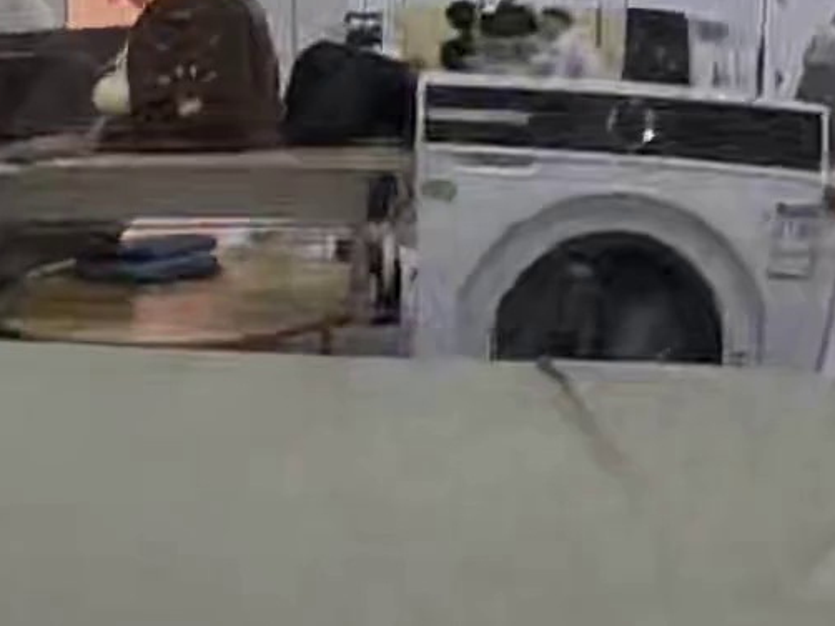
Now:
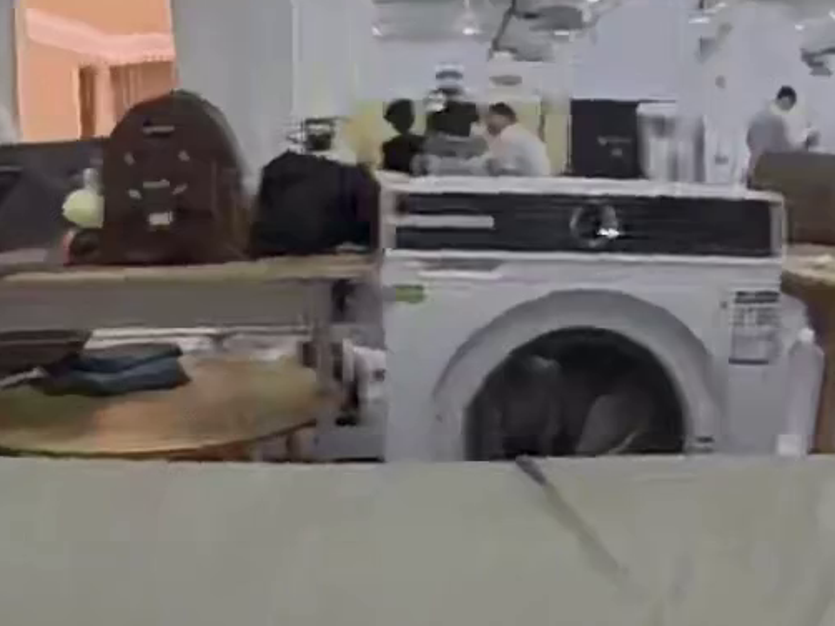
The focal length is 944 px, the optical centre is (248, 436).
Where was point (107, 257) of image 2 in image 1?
[136, 143]
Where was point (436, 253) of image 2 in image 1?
[470, 148]
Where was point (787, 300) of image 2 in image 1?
[830, 217]
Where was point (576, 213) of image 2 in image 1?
[614, 114]
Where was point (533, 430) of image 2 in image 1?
[568, 335]
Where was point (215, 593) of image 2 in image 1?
[221, 481]
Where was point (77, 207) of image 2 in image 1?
[107, 92]
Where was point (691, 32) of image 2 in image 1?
out of view
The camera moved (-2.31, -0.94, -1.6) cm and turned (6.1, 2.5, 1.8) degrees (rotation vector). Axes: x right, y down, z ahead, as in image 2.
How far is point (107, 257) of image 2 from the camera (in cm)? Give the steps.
Match in image 1: (136, 143)
Lens distortion: too large to triangulate
Depth ~ 145.2 cm
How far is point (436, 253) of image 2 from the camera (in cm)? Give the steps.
Match in image 1: (470, 148)
Lens distortion: too large to triangulate
Depth ~ 130.6 cm
